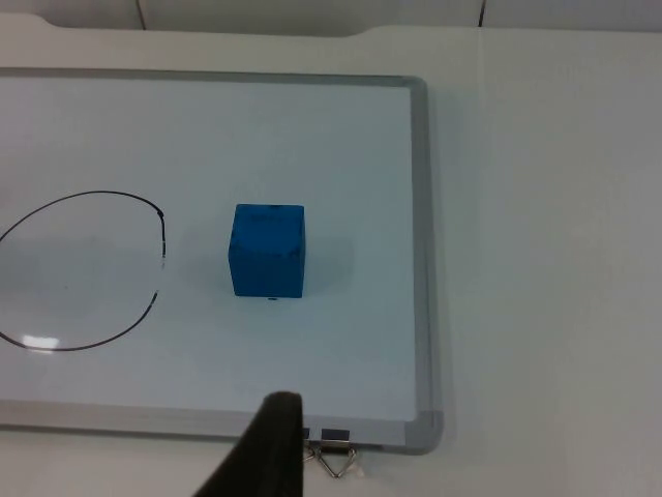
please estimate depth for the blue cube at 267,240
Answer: approx. 16.9 inches
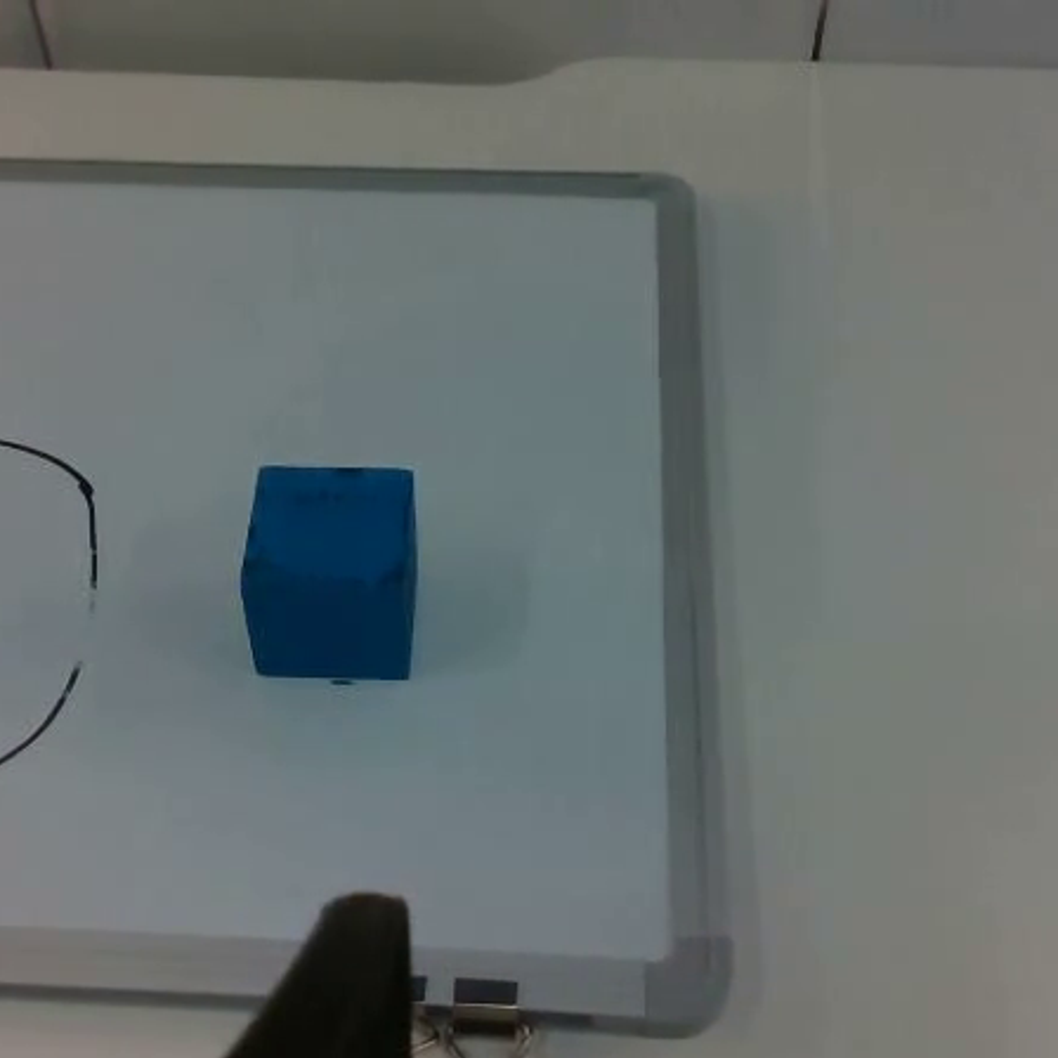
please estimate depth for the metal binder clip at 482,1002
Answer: approx. 15.5 inches
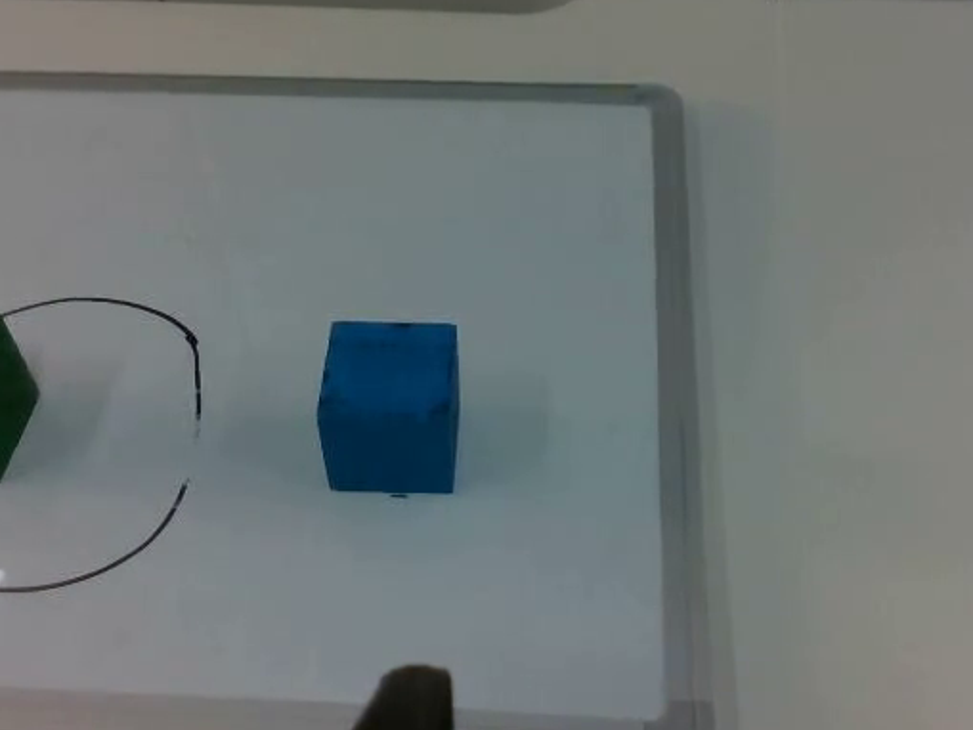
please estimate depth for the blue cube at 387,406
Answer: approx. 16.8 inches
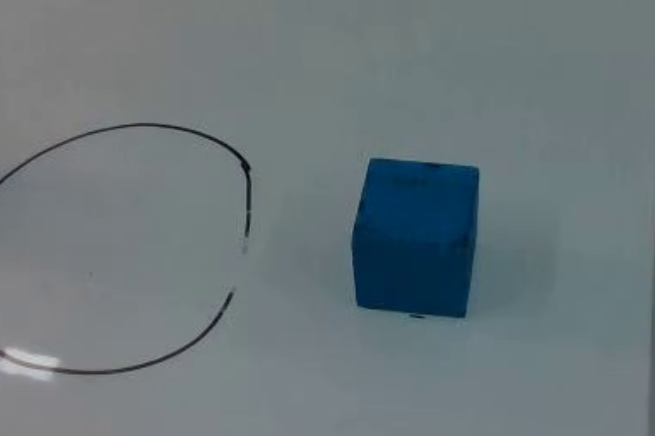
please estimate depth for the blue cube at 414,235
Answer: approx. 17.0 inches
